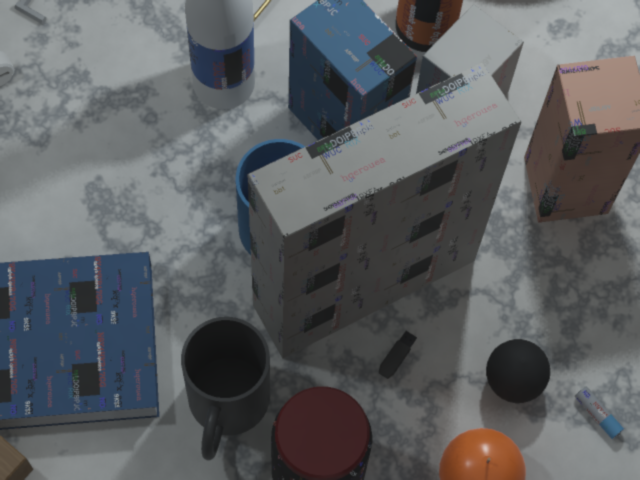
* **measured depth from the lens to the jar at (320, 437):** 1.19 m
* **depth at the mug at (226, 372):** 1.34 m
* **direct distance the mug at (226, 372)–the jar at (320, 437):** 0.18 m
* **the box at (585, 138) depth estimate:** 1.24 m
